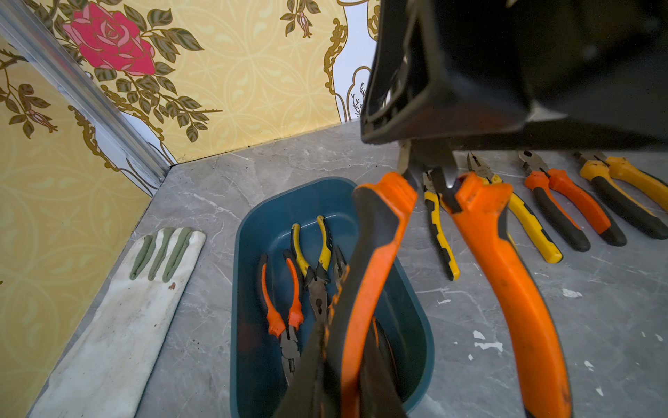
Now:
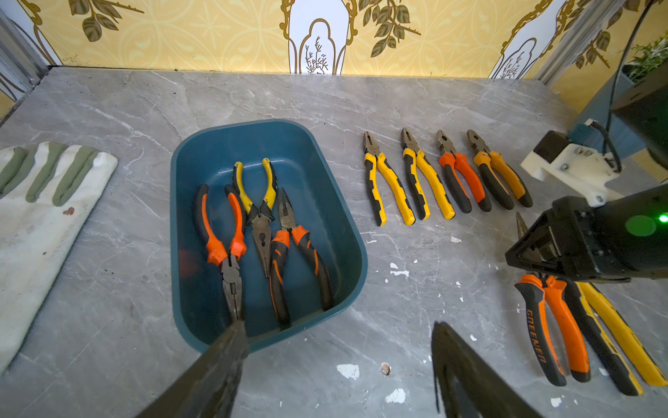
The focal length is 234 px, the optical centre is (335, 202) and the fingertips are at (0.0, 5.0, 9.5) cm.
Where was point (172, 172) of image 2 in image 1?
[235, 247]
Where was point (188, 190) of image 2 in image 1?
[252, 258]
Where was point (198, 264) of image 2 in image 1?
[259, 337]
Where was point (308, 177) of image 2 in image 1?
[361, 231]
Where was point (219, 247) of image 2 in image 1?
[277, 319]
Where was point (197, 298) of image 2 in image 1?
[255, 380]
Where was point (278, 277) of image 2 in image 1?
[334, 353]
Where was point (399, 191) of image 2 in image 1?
[472, 232]
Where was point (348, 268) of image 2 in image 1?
[415, 340]
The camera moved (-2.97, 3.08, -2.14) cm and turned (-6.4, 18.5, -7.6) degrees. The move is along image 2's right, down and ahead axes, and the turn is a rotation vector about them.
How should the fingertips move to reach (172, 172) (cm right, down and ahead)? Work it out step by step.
In image 1: (235, 247)
Lens distortion: small
Corrected for the turn = (235, 247) rotated by (6.4, -18.5, 7.6) degrees = (125, 205)
Parallax in x = 125 - 172 = -47 px
Pixels from centre = 125 - 335 = -210 px
Depth = (focal length × move right - pixels from centre × move ahead) / parallax = (234 × (-2.97) - (-210) × (-2.14)) / (-47) = (-694.98 - 449.4) / (-47) = -1144.38 / (-47) = 24.3 cm
Right of the camera ≈ -17.1 cm
Down from the camera ≈ -2.9 cm
Offset = (right, down, depth) - fingertips = (-17.1, -2.9, 24.3) - (0.0, 5.0, 9.5) = (-17.1, -7.9, 14.8) cm
Between the fingers? no
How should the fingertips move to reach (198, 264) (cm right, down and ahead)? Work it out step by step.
In image 1: (259, 337)
Lens distortion: small
Corrected for the turn = (259, 337) rotated by (6.4, -18.5, 7.6) degrees = (151, 308)
Parallax in x = 151 - 198 = -47 px
Pixels from centre = 151 - 335 = -184 px
Depth = (focal length × move right - pixels from centre × move ahead) / parallax = (234 × (-2.97) - (-184) × (-2.14)) / (-47) = (-694.98 - 393.76) / (-47) = -1088.74 / (-47) = 23.2 cm
Right of the camera ≈ -13.6 cm
Down from the camera ≈ 5.8 cm
Offset = (right, down, depth) - fingertips = (-13.6, 5.8, 23.2) - (0.0, 5.0, 9.5) = (-13.6, 0.8, 13.7) cm
Between the fingers? no
